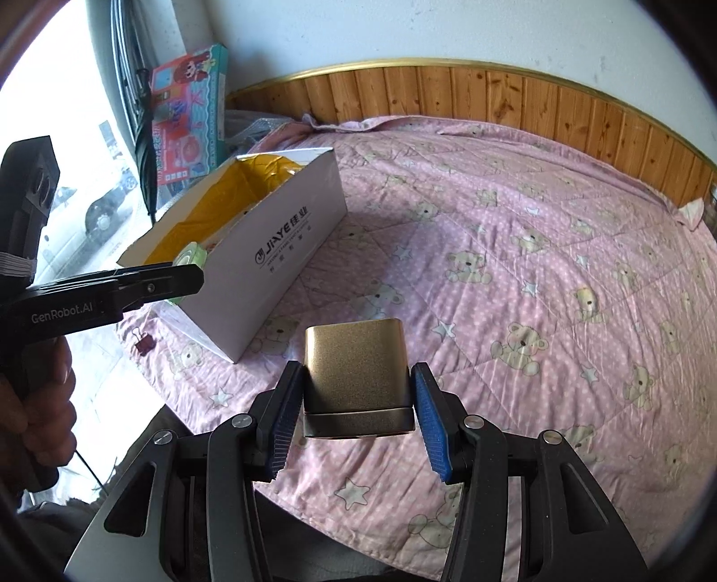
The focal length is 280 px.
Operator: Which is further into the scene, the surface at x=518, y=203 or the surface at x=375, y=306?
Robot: the surface at x=518, y=203
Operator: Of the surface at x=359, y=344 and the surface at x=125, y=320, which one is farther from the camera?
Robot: the surface at x=125, y=320
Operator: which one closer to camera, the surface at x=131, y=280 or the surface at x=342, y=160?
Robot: the surface at x=131, y=280
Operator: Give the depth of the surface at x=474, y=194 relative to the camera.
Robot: 43.4 cm
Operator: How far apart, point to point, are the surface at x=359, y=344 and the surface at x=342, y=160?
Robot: 57.9 cm
